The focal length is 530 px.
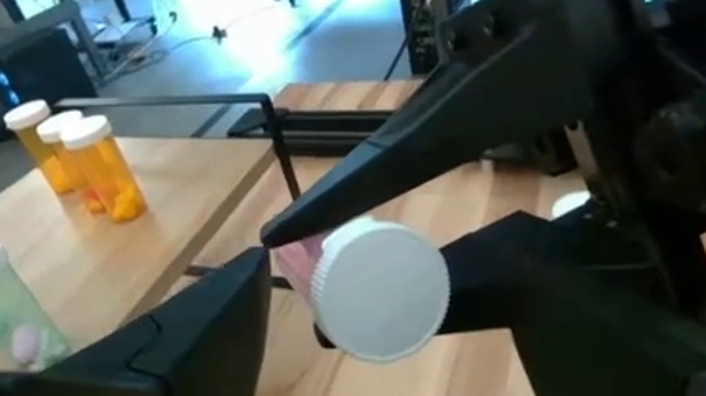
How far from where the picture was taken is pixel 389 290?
100 mm

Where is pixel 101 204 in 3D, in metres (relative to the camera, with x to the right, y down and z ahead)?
(-0.157, 0.004, 0.327)

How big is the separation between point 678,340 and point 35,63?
3.308 meters

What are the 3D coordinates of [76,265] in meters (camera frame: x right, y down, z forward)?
(-0.153, 0.037, 0.291)

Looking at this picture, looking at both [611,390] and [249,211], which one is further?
[249,211]

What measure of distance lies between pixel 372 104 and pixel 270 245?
0.589 metres

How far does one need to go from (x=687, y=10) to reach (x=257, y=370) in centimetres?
11.2

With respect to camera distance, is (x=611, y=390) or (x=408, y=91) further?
(x=408, y=91)

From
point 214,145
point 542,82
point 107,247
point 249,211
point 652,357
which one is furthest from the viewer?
point 249,211

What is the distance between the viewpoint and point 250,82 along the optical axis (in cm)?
286.0

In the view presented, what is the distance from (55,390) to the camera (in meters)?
0.039

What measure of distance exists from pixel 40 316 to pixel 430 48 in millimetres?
2255

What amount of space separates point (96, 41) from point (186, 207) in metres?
3.913

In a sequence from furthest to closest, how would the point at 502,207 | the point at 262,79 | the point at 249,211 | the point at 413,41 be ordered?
1. the point at 262,79
2. the point at 413,41
3. the point at 249,211
4. the point at 502,207

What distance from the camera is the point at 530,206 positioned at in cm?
47.7

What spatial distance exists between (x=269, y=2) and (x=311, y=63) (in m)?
1.445

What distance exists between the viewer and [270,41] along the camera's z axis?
10.952 feet

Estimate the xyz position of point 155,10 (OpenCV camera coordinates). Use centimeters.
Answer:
(-158.9, -150.8, 415.4)

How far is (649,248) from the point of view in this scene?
0.411 ft

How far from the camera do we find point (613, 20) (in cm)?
10.8

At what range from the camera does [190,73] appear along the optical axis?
3.171 m

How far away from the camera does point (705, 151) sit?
0.107 meters
